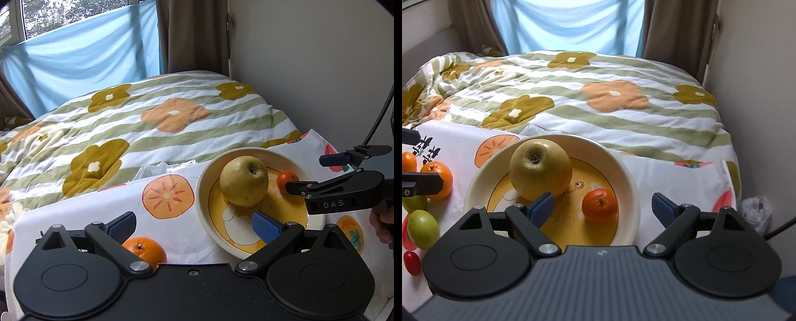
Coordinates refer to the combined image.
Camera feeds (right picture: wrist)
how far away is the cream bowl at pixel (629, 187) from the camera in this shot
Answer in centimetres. Around 19.7 cm.
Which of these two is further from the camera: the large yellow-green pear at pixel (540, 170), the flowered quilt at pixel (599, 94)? The flowered quilt.
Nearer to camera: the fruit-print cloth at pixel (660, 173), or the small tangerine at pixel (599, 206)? The small tangerine.
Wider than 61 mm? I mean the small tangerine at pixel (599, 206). No.
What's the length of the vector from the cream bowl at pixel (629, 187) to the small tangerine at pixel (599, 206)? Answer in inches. Around 1.6 in.
